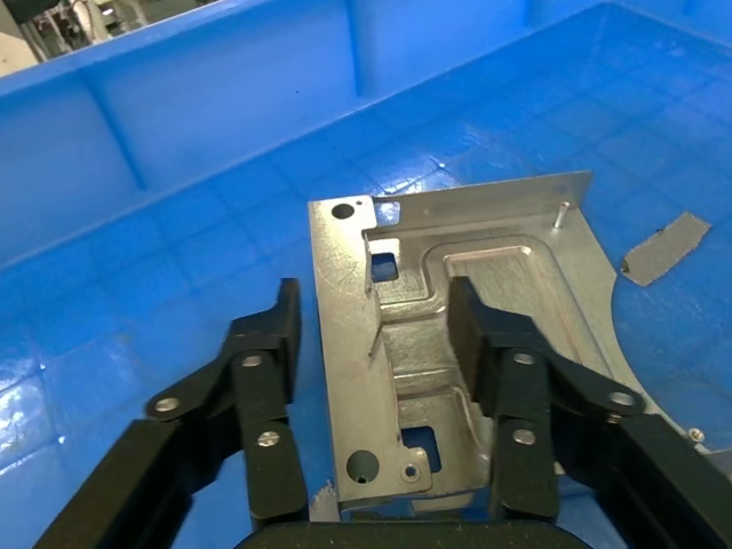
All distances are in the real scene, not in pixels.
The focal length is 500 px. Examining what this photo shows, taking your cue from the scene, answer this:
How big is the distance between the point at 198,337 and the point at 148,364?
0.03 metres

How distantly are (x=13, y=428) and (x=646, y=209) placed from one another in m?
0.38

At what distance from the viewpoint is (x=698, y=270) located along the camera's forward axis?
0.28 meters

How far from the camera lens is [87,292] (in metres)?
0.30

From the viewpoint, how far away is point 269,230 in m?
0.32

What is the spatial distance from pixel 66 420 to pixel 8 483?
35mm

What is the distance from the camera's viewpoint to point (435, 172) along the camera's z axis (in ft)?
1.14

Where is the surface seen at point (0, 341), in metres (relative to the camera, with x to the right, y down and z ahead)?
(-0.213, 0.039, 0.277)

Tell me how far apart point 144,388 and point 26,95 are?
6.88 inches

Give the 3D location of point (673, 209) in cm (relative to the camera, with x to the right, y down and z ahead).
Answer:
(18.5, -3.9, 31.0)

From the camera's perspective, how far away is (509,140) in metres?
0.37

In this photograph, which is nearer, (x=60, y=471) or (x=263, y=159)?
(x=60, y=471)

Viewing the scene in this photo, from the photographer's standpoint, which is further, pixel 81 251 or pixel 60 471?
pixel 81 251

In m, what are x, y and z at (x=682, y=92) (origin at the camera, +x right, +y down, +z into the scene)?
(0.242, -0.140, 0.393)

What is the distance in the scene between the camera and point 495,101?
401mm

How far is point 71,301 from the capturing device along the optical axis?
29.4cm

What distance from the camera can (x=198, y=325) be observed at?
275 mm

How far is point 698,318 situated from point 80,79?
356mm

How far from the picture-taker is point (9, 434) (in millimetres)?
238

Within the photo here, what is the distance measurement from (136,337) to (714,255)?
326 millimetres
